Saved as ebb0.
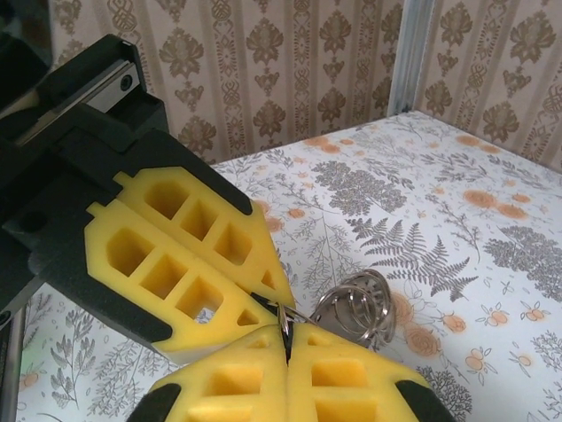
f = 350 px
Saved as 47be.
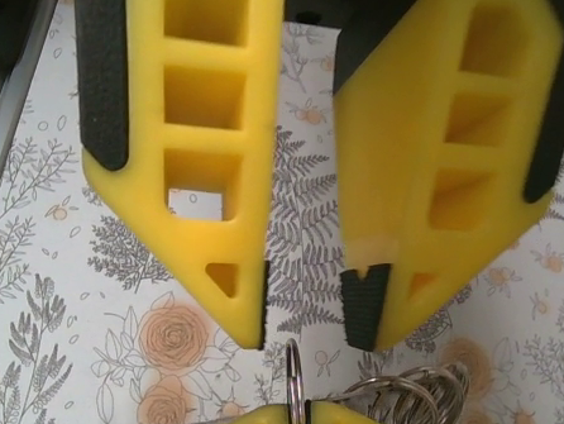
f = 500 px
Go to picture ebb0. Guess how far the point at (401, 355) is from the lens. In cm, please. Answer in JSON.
{"result_cm": 29.5}

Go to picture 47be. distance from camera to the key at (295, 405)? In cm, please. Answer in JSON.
{"result_cm": 8.4}

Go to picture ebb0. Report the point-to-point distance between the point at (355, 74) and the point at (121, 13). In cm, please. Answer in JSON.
{"result_cm": 43.9}

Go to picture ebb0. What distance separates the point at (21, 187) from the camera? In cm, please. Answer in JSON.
{"result_cm": 8.9}

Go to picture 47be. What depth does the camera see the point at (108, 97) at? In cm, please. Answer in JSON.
{"result_cm": 6.6}

